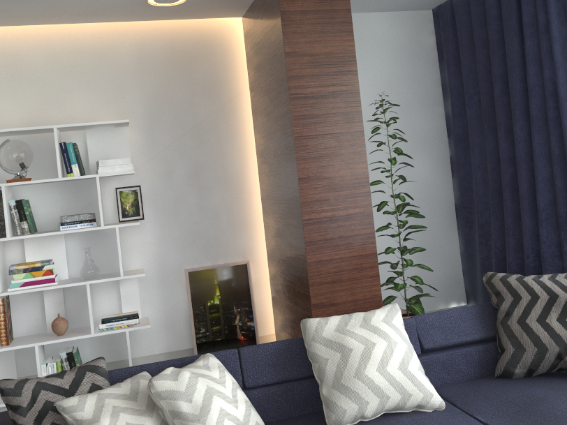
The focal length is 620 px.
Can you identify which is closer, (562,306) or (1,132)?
(562,306)

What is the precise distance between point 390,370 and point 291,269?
1.61 m

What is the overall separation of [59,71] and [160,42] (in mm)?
767

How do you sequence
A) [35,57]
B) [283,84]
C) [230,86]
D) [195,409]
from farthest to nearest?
[230,86] → [35,57] → [283,84] → [195,409]

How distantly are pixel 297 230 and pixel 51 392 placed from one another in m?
1.89

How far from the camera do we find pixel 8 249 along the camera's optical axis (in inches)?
171

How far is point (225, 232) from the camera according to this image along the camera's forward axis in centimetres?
475

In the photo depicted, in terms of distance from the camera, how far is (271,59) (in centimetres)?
394

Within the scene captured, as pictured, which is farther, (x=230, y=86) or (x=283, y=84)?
(x=230, y=86)

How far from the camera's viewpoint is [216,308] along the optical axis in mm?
4714

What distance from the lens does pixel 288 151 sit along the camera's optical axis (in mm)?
3811

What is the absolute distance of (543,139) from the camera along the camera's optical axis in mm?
3968

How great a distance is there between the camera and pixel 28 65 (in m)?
4.34

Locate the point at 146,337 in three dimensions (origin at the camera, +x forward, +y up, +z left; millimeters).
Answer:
(4622, -921, 1010)

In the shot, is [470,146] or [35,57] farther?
[470,146]

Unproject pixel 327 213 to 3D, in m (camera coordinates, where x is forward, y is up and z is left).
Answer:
(3.73, 0.00, -0.27)

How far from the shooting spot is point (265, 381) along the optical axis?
2.64m

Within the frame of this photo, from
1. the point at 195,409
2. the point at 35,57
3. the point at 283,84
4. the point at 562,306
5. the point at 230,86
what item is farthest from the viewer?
the point at 230,86

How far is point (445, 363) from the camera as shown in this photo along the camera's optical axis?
2837 mm

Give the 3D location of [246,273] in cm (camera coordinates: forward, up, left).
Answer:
(479, -47, 29)

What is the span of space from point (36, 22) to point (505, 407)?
3717mm

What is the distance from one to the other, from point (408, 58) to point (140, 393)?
361 cm

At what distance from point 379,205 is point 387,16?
5.41ft
